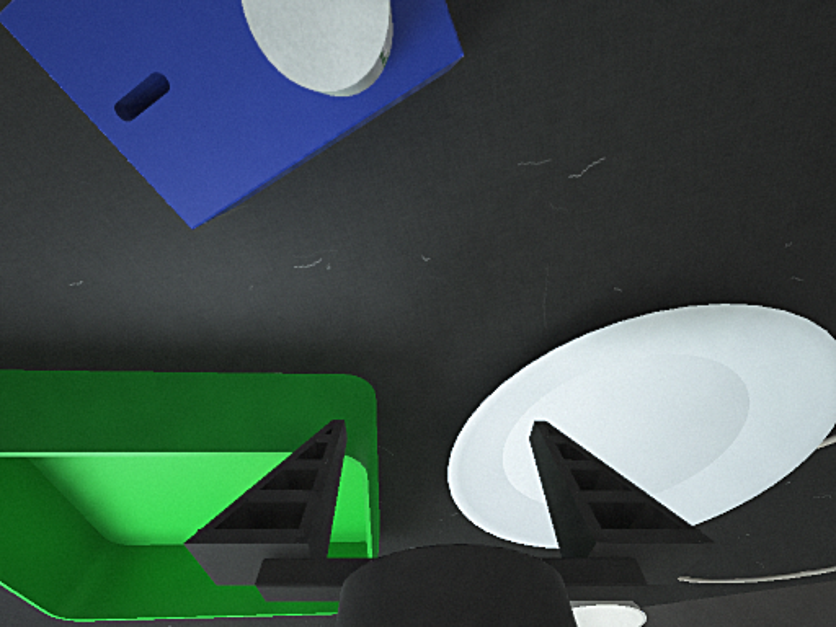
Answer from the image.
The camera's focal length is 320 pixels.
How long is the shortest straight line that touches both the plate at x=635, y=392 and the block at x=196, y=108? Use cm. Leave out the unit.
11.0
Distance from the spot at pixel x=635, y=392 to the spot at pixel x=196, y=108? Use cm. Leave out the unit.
21.8
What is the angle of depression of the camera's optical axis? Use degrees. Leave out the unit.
58
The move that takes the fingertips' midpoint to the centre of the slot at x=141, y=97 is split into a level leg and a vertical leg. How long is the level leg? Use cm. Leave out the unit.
13.0
